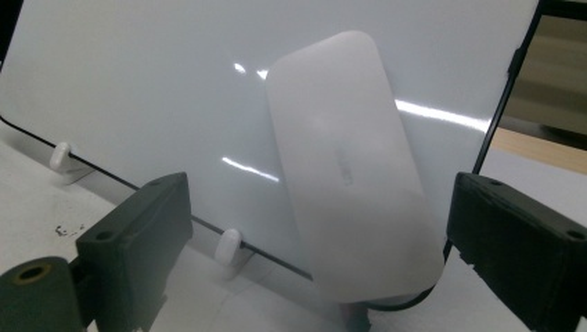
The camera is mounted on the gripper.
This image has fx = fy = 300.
- the eraser at (353, 166) size along longest axis: 14.1 centimeters
- the eraser at (353, 166) est. width: 7.0 centimeters
- the eraser at (353, 166) range from camera: 16.2 centimeters
